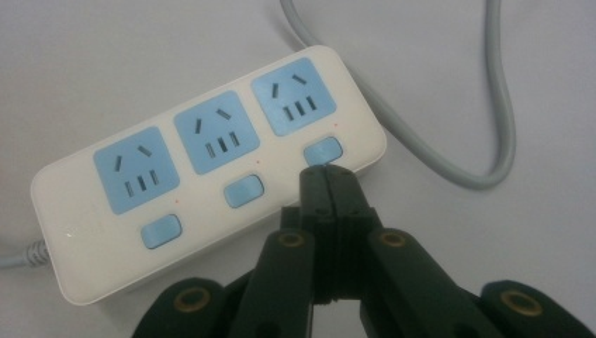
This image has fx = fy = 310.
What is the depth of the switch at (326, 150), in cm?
15.1
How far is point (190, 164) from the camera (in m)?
0.15
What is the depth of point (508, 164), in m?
0.17
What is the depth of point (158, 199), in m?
0.14
